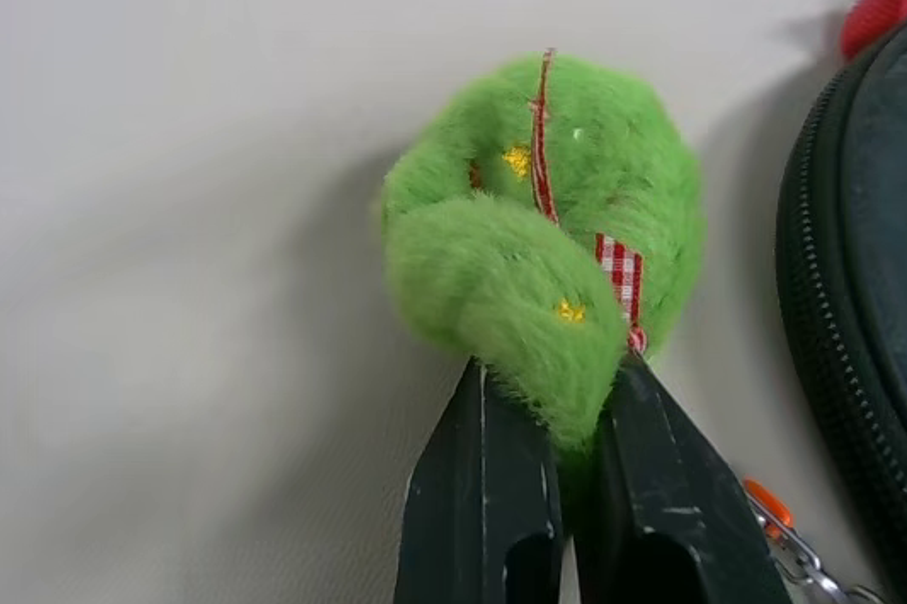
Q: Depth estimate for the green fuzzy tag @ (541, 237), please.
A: 83 millimetres
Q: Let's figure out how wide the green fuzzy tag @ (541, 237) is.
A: 50 millimetres
